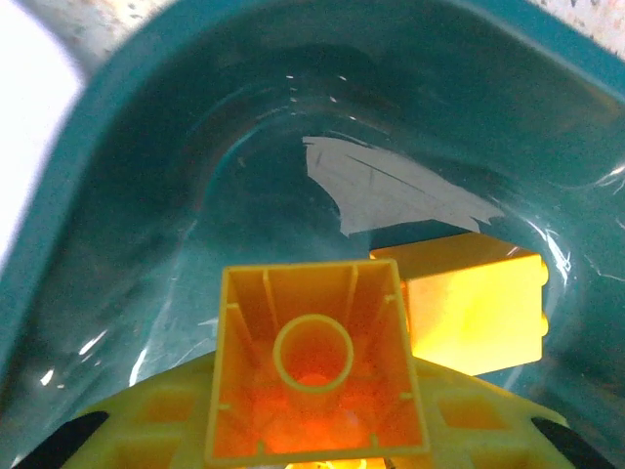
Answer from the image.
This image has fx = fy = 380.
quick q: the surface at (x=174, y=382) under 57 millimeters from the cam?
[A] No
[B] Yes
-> [A] No
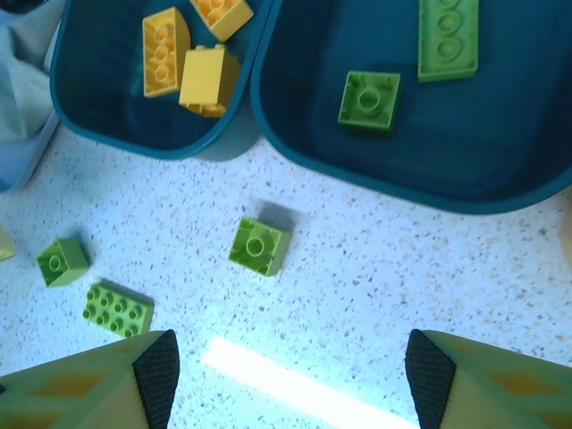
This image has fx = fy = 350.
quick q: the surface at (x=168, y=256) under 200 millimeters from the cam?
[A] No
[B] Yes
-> [A] No
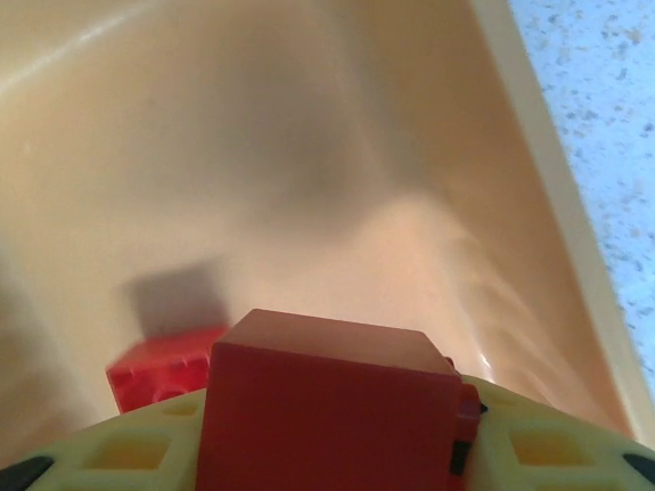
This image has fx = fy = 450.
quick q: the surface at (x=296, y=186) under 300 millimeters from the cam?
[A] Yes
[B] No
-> [A] Yes
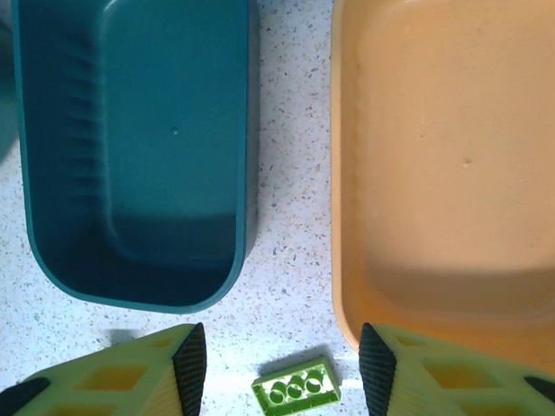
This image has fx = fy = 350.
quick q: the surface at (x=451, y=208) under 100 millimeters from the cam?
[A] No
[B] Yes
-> [A] No
